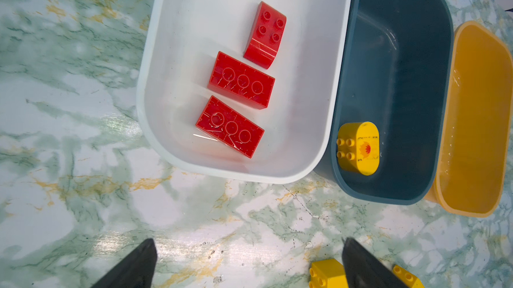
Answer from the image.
Question: I'd like the distance from the camera to the orange tub @ (467, 186). [cm] Format: JSON
Answer: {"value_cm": 31.6}

Question: Sideways distance, fingertips to the white tub @ (204, 9)? [cm] Format: JSON Positive means left.
Answer: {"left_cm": 4.4}

Question: how should u move the fingers to reach the red lego brick @ (222, 122) (side, height, depth)
[cm] Format: JSON Use signs: + is left and up and forward.
Answer: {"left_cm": 2.3, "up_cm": 1.4, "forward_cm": 11.5}

